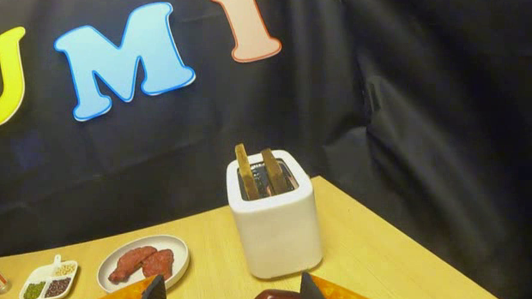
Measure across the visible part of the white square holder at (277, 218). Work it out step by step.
True span: about 11.1 cm
Edge pixels: (236, 225), (314, 203)
Span in pixels = sqrt((314 - 236)^2 + (225 - 203)^2) = 81 px
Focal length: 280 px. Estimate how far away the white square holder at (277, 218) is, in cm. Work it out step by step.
Distance = focal length * true span / span in pixels = 280 * 11.1 / 81 = 38.4 cm
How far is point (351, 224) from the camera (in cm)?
47.5
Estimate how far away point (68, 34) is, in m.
0.619
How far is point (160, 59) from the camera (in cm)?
71.3
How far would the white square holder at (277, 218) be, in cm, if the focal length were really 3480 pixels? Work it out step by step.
Distance = focal length * true span / span in pixels = 3480 * 11.1 / 81 = 476.9 cm
